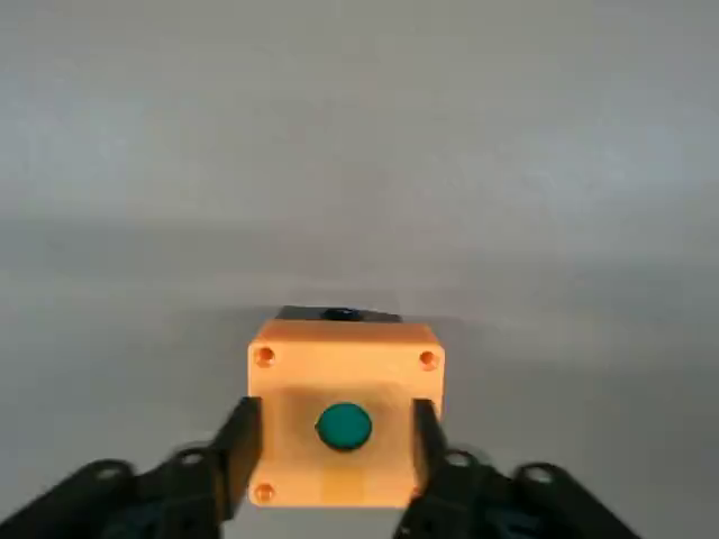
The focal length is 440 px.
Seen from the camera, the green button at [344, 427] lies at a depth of 17 cm.
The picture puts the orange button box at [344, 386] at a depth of 17 cm.
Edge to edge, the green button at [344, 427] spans 2 cm.
